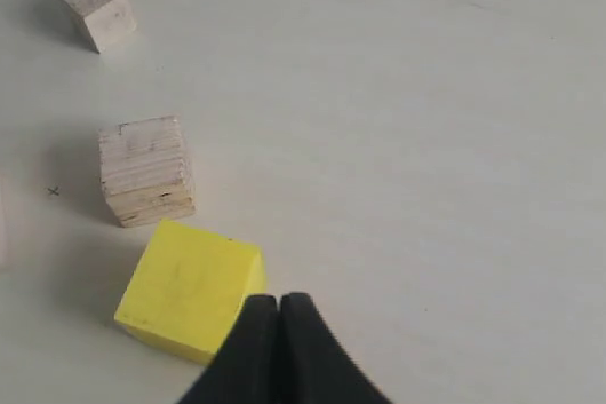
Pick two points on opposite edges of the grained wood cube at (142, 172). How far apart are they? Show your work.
Actual span ≈ 5.3 cm
Endpoints: (101, 181), (188, 163)
Span in the image = sqrt((188 - 101)^2 + (181 - 163)^2) = 89 px
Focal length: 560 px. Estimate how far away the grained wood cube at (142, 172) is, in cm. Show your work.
Distance = focal length * actual span / span in the image = 560 * 5.3 / 89 = 33.3 cm
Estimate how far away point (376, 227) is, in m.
0.369
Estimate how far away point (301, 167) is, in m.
0.393
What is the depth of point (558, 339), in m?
0.331
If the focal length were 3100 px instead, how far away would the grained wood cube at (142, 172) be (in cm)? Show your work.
Distance = focal length * actual span / span in the image = 3100 * 5.3 / 89 = 184.6 cm
